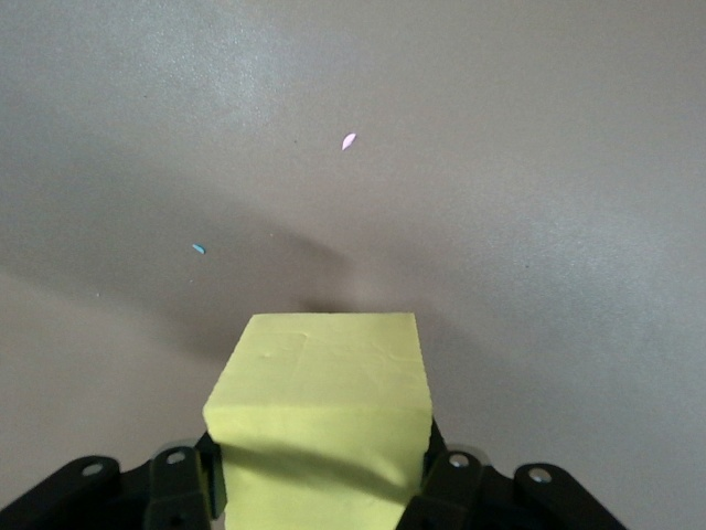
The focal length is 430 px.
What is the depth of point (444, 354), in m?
0.232
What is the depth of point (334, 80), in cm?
19.7
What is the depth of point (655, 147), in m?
0.205
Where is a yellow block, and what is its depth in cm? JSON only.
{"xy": [317, 411], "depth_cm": 11.3}
